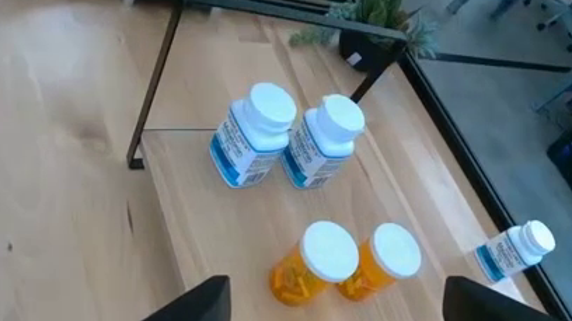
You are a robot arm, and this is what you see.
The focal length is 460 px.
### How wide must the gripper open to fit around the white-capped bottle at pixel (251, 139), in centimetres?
5.1

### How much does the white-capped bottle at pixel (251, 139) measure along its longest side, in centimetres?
9.0

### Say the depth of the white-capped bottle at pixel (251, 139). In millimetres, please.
348

